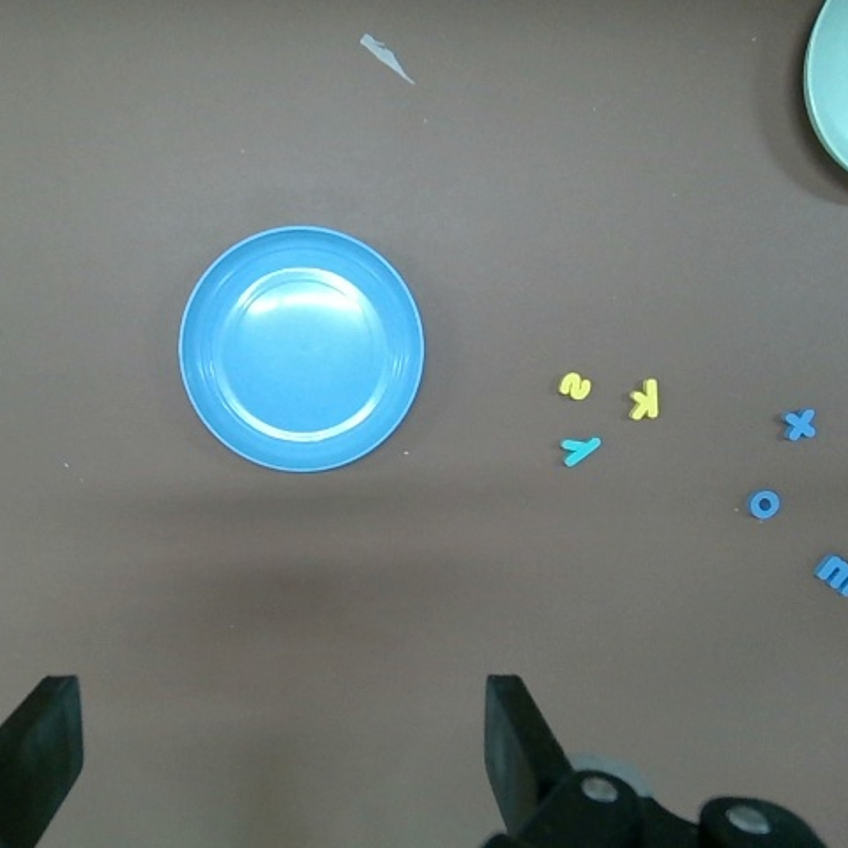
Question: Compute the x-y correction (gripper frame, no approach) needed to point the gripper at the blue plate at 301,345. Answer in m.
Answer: 0.013 to the left / 0.098 up

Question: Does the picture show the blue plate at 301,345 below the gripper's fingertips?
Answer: no

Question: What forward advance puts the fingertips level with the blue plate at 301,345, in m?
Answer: 0.411

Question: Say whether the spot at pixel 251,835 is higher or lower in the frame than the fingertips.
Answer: lower

